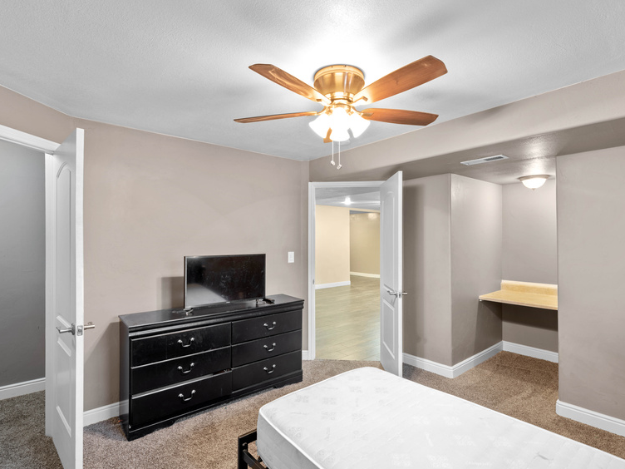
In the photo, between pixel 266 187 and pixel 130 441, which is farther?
pixel 266 187

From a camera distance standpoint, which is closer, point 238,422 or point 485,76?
point 485,76

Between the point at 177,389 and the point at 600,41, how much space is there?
11.1 ft

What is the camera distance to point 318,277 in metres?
9.32

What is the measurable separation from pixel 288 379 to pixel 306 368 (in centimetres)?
49

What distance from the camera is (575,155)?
2.75 metres

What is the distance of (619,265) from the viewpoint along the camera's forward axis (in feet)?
8.35

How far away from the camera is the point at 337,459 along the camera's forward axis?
4.72 ft

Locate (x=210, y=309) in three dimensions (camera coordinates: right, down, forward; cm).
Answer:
(-87, 65, 312)

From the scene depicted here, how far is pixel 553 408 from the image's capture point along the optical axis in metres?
2.93

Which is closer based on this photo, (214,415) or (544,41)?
(544,41)

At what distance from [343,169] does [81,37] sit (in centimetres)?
251

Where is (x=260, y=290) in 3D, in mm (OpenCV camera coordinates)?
(-493, 543, 3475)

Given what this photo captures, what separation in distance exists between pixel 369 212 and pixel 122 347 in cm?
892

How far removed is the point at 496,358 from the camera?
13.6 ft

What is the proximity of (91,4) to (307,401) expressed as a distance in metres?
2.05

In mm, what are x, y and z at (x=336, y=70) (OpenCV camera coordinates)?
(126, -842, 1853)

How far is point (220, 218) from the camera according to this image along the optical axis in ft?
11.8

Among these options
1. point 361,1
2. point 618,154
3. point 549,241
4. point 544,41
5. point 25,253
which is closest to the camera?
point 361,1

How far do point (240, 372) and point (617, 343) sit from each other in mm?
2969

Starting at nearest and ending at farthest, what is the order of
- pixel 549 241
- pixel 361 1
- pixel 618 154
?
pixel 361 1, pixel 618 154, pixel 549 241

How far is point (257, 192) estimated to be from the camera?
3856 millimetres

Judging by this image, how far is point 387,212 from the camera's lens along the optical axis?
144 inches
